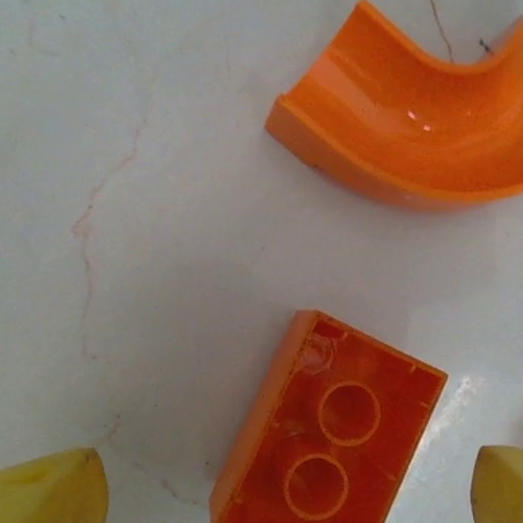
If a tool must reach the orange arch located at (454, 116) from the side facing the upturned orange brick located at (326, 467), is that right or left, from the camera's view?
(A) right (B) left
B
Slicing the image top to bottom at a point between the upturned orange brick located at (326, 467) and the orange arch located at (454, 116), would the orange arch located at (454, 116) be in the left or right half?
(A) left (B) right
B
Scanning upward from the bottom edge of the image, which of the orange arch located at (454, 116) or the upturned orange brick located at (326, 467) do you hit last?
(A) the orange arch (B) the upturned orange brick
A
